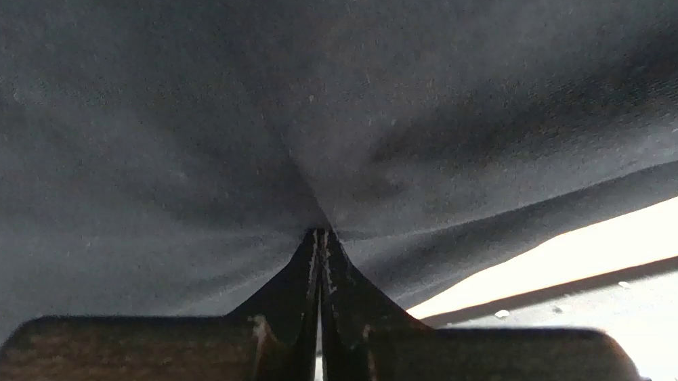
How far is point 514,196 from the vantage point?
12.7 cm

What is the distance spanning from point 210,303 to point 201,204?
2.38 inches

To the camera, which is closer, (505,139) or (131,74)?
(131,74)

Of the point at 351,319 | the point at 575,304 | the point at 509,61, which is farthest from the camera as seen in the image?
the point at 575,304

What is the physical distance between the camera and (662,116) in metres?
0.111

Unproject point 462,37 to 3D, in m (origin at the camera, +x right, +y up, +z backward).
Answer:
(0.026, 0.033, -0.094)

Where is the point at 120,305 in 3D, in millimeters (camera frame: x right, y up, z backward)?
(-80, -42, -158)

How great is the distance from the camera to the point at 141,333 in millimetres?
32

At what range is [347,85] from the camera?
0.322ft

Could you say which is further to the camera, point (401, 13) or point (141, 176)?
point (141, 176)

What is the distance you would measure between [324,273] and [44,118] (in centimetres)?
7.1

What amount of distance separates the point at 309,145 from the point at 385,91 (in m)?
0.023

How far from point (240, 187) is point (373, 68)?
0.049 metres

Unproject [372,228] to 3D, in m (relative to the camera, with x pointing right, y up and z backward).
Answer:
(0.010, -0.012, -0.137)

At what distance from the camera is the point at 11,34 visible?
2.95 inches

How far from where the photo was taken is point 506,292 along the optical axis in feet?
0.795

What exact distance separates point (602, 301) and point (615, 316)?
0.044 metres

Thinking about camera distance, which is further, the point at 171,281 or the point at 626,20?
the point at 171,281

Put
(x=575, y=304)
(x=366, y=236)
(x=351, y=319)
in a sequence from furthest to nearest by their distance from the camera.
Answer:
(x=575, y=304), (x=366, y=236), (x=351, y=319)

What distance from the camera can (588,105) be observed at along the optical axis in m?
0.109

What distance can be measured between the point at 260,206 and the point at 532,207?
94mm

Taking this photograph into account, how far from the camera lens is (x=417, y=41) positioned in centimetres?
9.3

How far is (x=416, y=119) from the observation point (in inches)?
4.33
